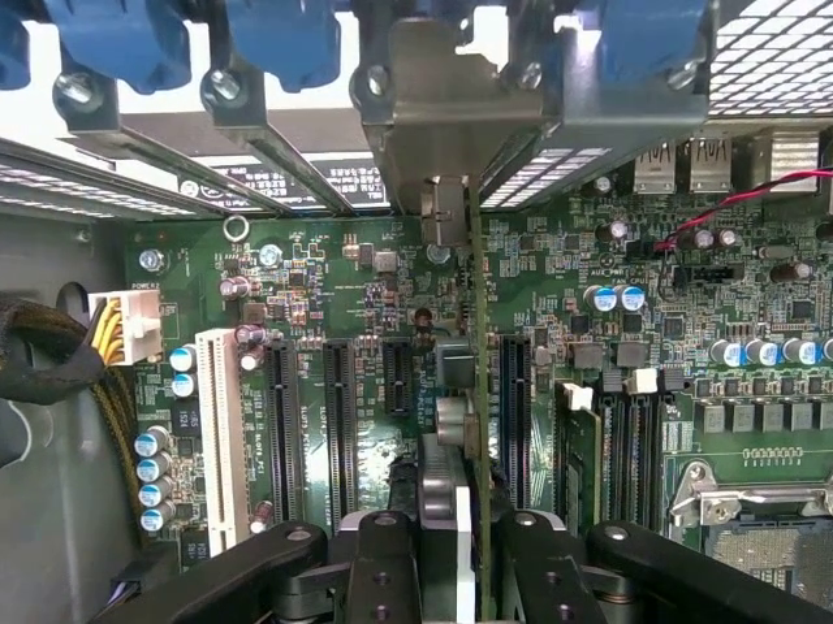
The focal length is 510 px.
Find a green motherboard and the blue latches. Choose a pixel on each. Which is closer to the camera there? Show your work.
Green motherboard: pixel (350, 286), depth ≈ 17.9 cm
Blue latches: pixel (281, 39), depth ≈ 5.9 cm
Comparison: 5.9 < 17.9
Answer: blue latches
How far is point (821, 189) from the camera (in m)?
0.151
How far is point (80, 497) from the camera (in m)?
0.163
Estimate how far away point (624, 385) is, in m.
0.175
